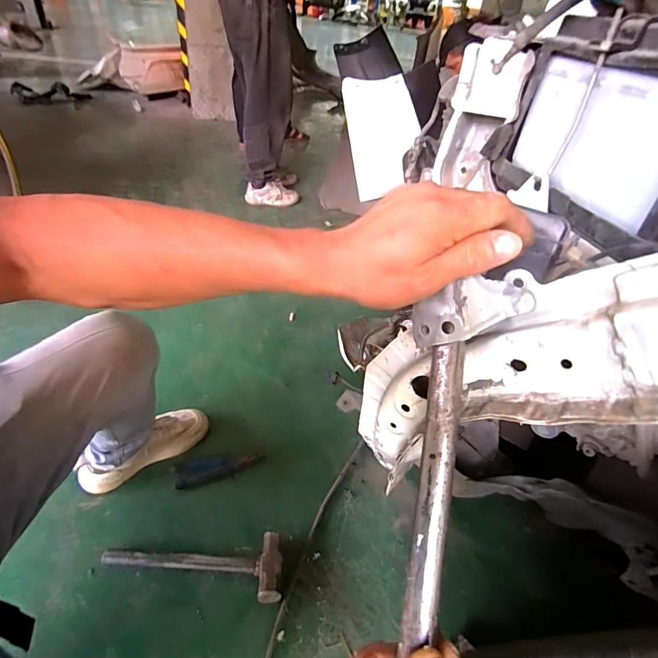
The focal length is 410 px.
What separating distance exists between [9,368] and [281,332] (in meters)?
0.862

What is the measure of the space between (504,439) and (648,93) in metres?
0.710

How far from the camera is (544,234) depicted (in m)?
0.348

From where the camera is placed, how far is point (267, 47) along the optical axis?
159.5cm

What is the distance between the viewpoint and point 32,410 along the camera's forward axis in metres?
0.448

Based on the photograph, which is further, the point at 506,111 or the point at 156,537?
the point at 156,537

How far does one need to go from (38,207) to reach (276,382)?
2.891 ft

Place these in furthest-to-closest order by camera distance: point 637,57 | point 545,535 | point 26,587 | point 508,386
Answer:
point 545,535
point 26,587
point 637,57
point 508,386

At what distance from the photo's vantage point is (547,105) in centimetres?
48.7

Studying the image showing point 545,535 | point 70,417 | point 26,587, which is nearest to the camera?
point 70,417

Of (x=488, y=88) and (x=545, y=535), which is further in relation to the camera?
(x=545, y=535)

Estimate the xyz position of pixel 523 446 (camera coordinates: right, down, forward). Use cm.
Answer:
(41.8, 25.2, 87.8)

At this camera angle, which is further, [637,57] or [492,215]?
[637,57]

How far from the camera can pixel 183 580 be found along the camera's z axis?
0.719m

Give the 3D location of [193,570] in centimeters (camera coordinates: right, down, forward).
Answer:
(-24.3, 43.2, 73.3)

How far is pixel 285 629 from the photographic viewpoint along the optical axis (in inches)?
26.94

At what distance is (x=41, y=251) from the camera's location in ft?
0.925

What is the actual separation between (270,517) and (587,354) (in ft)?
2.459

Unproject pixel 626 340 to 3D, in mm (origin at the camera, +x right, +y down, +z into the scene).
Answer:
(166, 7, 227)

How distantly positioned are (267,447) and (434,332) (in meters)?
0.767

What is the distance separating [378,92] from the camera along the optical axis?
5.869 ft

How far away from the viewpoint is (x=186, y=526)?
2.637 ft

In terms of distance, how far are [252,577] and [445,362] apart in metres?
0.656
